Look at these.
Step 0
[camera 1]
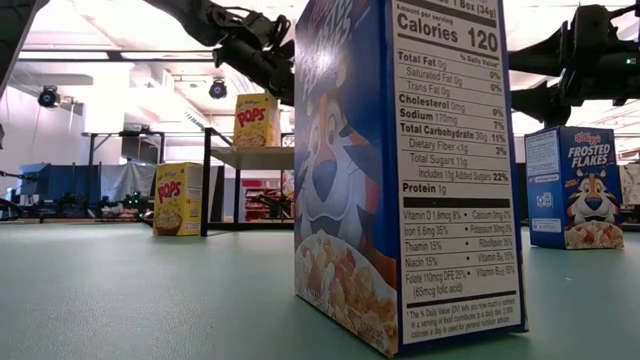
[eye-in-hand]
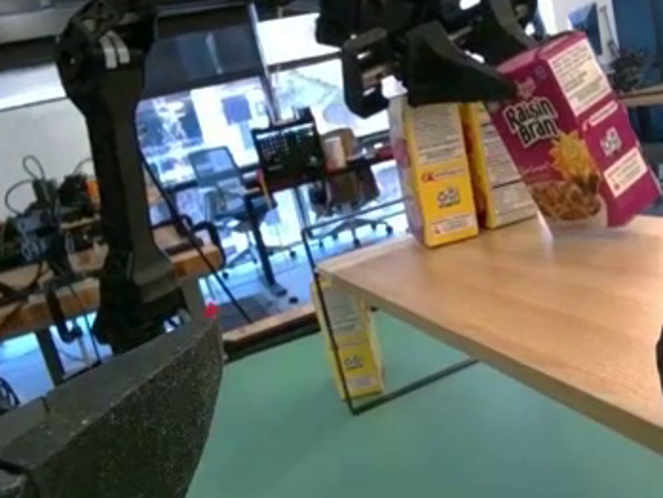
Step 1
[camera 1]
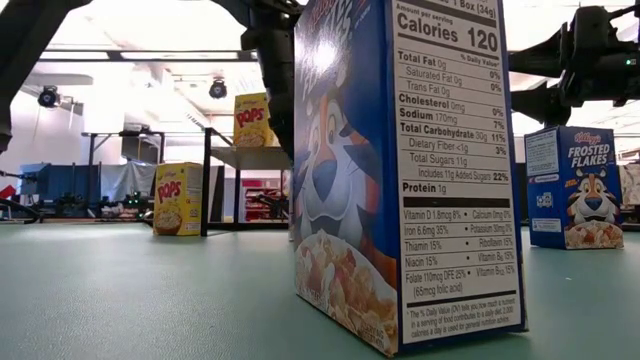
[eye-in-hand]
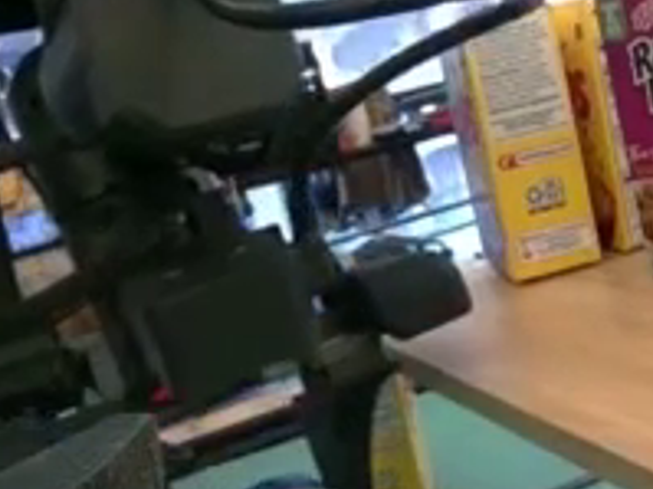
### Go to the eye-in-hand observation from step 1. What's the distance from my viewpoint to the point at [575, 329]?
412mm.

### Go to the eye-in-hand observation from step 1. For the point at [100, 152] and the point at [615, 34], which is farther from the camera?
The point at [615, 34].

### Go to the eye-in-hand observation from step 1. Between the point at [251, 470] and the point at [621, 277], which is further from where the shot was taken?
The point at [251, 470].

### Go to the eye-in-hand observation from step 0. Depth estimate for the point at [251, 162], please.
4960mm.

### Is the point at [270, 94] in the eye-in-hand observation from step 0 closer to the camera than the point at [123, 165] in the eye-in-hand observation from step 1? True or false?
False.

